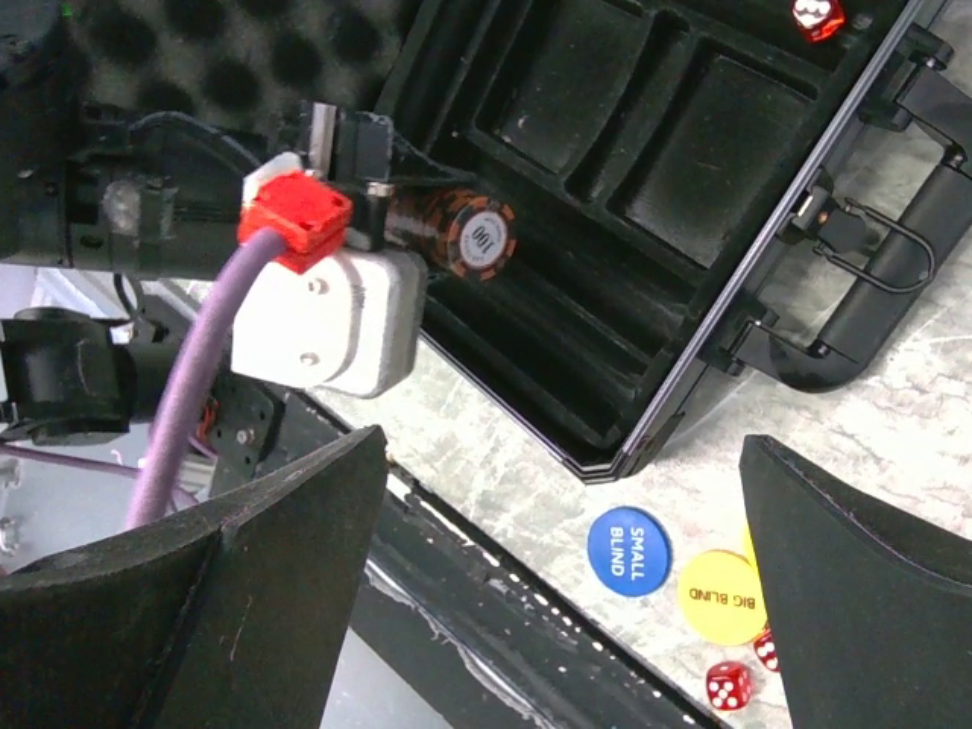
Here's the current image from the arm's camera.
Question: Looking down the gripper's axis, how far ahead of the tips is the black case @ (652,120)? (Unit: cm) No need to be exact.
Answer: 23 cm.

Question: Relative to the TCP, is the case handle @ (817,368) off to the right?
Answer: Yes.

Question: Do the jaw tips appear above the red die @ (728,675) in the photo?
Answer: Yes.

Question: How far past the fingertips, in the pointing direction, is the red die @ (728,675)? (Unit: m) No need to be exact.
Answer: 0.01 m.

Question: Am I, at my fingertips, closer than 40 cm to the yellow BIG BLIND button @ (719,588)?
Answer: Yes.

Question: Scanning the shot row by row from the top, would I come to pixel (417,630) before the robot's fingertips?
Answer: No.

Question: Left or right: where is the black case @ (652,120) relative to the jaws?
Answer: Right.

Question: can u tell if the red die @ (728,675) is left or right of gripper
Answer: Right.

